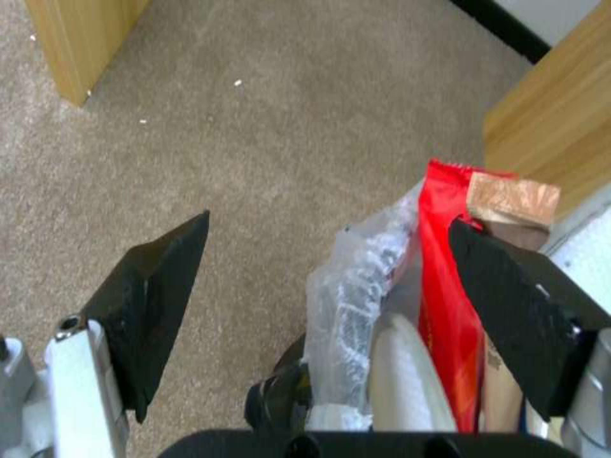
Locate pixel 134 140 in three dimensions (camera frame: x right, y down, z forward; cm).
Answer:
(-23.1, -9.4, 42.4)

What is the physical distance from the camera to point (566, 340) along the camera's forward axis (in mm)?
74

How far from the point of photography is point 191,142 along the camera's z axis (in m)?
0.452

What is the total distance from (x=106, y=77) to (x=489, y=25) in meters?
0.921

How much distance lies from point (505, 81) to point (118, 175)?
2.966 feet

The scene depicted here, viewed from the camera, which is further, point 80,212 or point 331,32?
point 331,32

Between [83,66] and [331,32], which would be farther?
[331,32]

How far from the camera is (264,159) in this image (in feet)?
1.595

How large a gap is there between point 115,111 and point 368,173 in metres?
0.397

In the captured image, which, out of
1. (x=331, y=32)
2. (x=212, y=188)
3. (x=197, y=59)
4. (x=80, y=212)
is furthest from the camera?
(x=331, y=32)

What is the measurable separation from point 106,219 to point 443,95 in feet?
2.212

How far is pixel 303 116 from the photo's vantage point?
538mm

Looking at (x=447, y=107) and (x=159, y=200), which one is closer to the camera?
(x=159, y=200)

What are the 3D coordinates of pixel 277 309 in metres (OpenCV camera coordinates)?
(-0.035, 0.079, 0.422)

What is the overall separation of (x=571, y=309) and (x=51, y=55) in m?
0.495

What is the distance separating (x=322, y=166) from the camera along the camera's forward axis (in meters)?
0.521

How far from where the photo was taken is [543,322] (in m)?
0.081

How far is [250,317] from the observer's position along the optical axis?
407 millimetres

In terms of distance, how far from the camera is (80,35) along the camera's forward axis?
366 millimetres

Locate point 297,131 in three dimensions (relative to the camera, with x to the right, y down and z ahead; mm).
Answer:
(-10, -126, 524)

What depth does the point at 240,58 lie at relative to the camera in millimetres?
527

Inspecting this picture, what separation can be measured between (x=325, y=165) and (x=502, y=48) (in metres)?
0.694

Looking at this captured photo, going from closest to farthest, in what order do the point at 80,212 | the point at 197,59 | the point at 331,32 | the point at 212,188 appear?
the point at 80,212 < the point at 212,188 < the point at 197,59 < the point at 331,32
